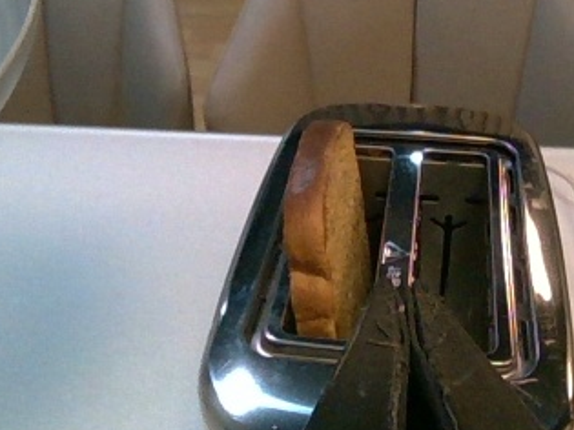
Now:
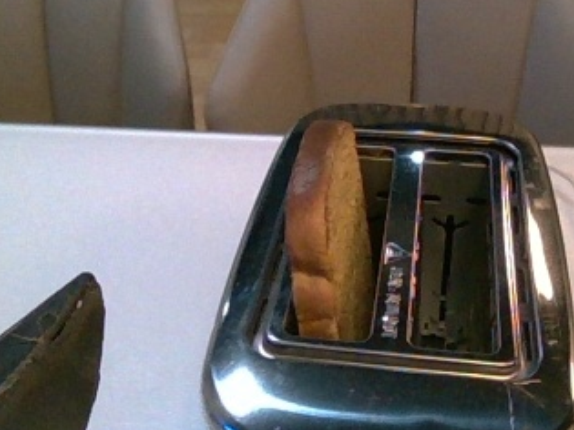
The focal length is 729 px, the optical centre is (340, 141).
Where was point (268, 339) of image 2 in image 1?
[266, 338]
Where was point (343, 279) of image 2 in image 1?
[341, 278]
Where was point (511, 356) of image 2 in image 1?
[508, 355]
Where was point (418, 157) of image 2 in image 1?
[416, 157]
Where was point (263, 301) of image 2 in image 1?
[261, 300]
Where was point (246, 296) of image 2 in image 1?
[245, 294]
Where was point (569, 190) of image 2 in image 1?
[568, 190]
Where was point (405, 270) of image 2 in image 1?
[403, 270]
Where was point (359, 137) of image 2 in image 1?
[358, 137]
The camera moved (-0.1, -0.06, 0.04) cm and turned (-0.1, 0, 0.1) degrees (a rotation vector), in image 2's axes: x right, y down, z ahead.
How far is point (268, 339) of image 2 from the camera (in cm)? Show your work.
Same point in image 1: (266, 338)
Lens distortion: small
Without the rotation = (266, 338) rotated by (0.1, 0, -0.1) degrees = (266, 337)
Shift in x = 266 - 268 = -2 px, too small to triangulate
Depth by eye ~ 29.2 cm
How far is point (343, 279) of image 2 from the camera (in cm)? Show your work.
Same point in image 1: (341, 278)
Lens distortion: small
Without the rotation = (341, 278) rotated by (0.1, 0, -0.1) degrees = (341, 277)
Shift in x = 341 - 343 = -2 px, too small to triangulate
Depth by eye ~ 33.5 cm
